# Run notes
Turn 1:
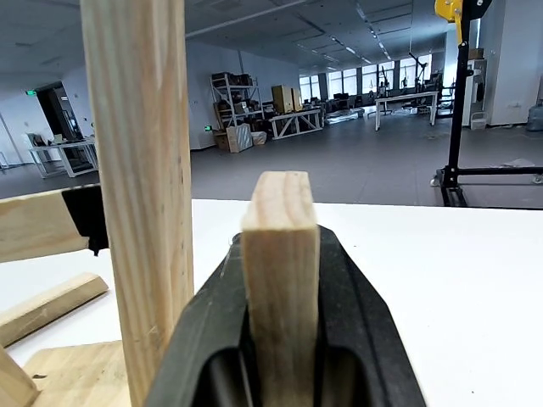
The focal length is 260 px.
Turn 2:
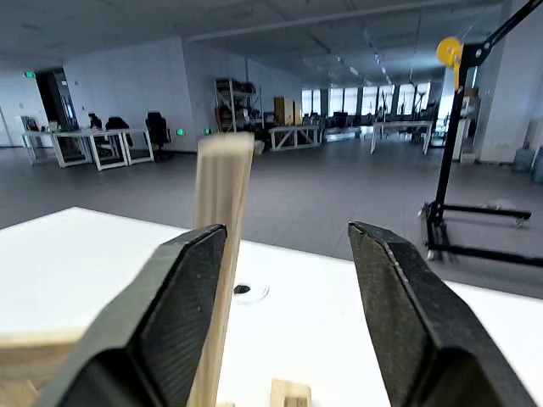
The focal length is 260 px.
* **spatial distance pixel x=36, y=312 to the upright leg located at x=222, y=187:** 43.0 cm
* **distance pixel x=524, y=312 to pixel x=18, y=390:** 51.9 cm
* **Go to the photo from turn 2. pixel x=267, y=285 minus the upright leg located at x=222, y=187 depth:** 29.1 cm
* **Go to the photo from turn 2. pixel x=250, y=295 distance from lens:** 38.5 cm
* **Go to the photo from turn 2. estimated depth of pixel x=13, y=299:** 39.0 cm
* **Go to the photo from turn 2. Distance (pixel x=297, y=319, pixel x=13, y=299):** 43.6 cm
